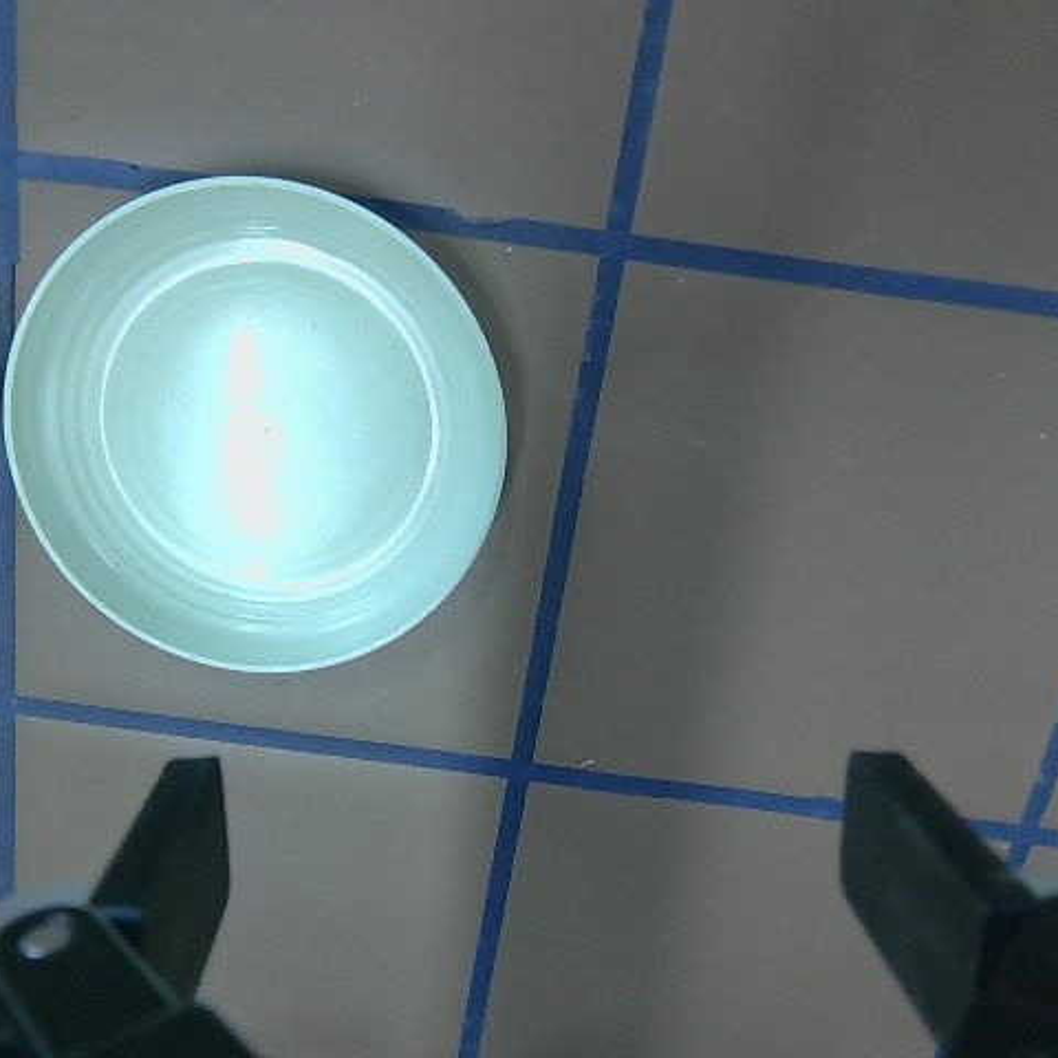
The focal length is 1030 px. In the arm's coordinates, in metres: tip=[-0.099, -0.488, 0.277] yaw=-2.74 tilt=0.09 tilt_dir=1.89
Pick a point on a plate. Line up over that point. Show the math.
Plate: pixel (256, 402)
Spot straight below the gripper: (505, 433)
Offset right in the image ≈ -0.100 m
Offset up in the image ≈ 0.012 m
Image right, in the arm's axes = (cos(yaw), sin(yaw)) = (cos(-2.74), sin(-2.74)) = (-0.920, -0.391)
Image up, in the arm's axes = (-sin(yaw), cos(yaw)) = (0.391, -0.920)
Move = offset right · image right + offset up · image up = -0.100 · (-0.920, -0.391) + 0.012 · (0.391, -0.920) = (0.097, 0.028) m
New position = tip + move = (-0.099, -0.488) + (0.097, 0.028) = (-0.002, -0.460) m
Length of the move = √(0.097² + 0.028²) = 0.101 m
Lined up before the move (within 0.02 m)? 0.101 ≥ 0.02, so no
